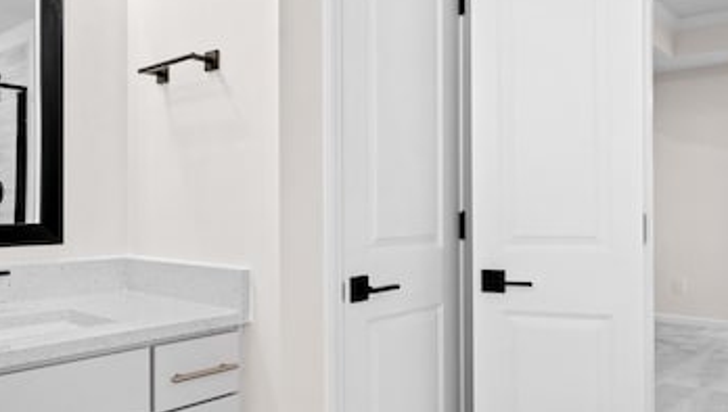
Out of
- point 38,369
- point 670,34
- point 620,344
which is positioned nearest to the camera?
point 38,369

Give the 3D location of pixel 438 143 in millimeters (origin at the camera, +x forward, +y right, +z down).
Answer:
(2248, 244, -209)

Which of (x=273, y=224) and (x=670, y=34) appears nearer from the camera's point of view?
(x=273, y=224)

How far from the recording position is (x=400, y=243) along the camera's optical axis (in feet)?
6.72

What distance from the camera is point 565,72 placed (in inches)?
81.9

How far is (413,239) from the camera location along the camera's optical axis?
2.10 m

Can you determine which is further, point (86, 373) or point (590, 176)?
point (590, 176)

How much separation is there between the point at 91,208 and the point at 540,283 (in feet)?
4.79

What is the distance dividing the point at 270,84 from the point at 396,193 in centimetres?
55

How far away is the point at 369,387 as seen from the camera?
6.21 ft

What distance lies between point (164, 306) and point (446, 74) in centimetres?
122

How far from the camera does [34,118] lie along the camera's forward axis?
195cm

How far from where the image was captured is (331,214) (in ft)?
5.76

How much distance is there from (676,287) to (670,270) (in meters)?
0.18

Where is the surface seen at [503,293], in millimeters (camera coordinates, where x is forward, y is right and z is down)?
(2132, 439, 284)

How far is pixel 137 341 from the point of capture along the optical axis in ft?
4.86

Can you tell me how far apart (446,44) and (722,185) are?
216 inches

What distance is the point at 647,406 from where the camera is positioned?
79.8 inches

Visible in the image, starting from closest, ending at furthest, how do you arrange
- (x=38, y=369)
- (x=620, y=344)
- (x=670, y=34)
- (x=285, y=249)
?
1. (x=38, y=369)
2. (x=285, y=249)
3. (x=620, y=344)
4. (x=670, y=34)

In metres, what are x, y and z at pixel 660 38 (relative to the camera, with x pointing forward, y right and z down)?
(6.00, 2.56, -1.45)

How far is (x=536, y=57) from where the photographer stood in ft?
6.92

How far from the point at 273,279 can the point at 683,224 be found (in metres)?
6.28
